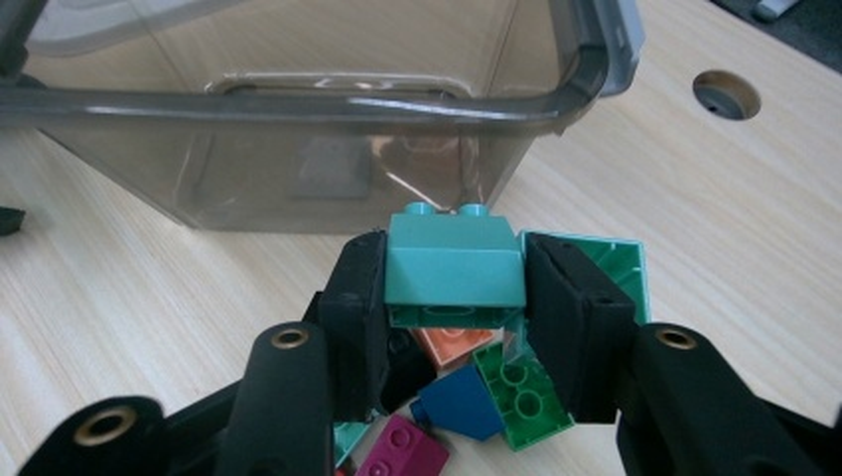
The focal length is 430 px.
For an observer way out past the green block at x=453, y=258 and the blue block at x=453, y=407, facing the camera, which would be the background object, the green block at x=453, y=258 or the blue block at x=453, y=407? the green block
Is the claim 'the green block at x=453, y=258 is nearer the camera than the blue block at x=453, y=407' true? yes
